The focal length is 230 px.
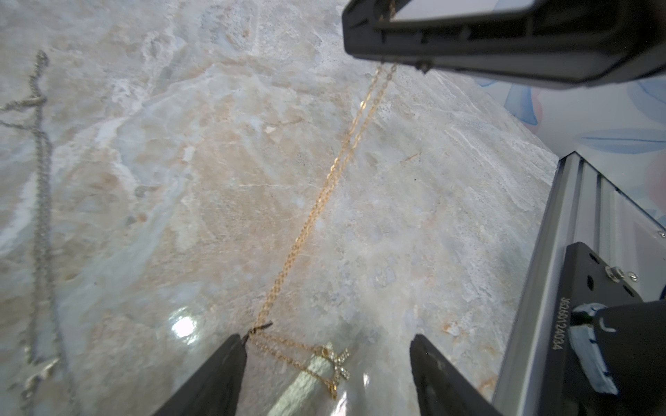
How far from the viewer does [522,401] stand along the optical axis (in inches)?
5.22

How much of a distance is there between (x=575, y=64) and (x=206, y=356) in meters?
0.147

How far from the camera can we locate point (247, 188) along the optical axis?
0.135m

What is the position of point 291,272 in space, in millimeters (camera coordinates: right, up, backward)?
(-19, -30, -122)

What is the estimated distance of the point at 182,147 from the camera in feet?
0.438

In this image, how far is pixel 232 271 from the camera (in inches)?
4.43

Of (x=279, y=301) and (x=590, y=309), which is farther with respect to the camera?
(x=590, y=309)

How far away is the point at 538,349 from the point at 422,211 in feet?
0.366

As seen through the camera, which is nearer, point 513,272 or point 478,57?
point 478,57

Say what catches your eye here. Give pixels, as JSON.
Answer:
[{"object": "gold necklace", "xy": [316, 212]}]

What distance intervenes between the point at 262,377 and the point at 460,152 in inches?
9.58

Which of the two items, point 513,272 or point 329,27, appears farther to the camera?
point 329,27

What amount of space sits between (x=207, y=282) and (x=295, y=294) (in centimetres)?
4.1

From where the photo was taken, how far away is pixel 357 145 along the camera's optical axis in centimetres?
18.5

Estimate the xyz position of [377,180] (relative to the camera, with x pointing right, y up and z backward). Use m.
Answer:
(0.037, 0.022, -0.175)

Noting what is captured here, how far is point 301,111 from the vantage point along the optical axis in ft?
0.595

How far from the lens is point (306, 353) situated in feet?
0.351

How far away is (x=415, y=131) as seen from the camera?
0.730 feet
